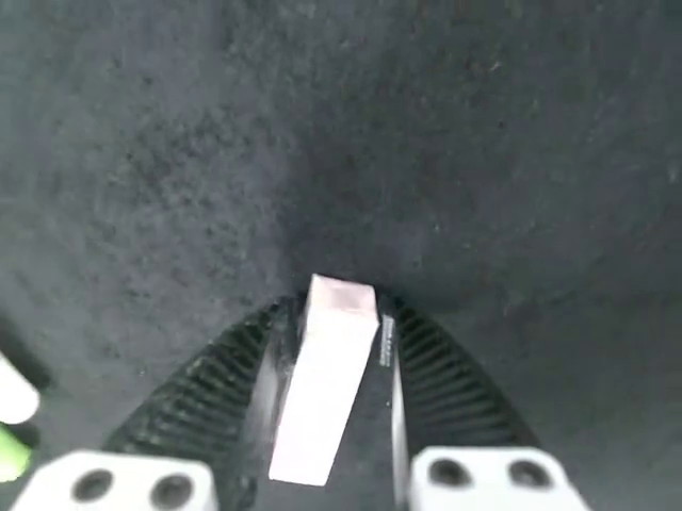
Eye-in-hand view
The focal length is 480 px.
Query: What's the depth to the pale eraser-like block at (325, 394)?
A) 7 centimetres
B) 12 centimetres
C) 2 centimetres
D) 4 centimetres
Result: B)
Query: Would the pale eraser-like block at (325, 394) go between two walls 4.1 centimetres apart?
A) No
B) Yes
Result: B)
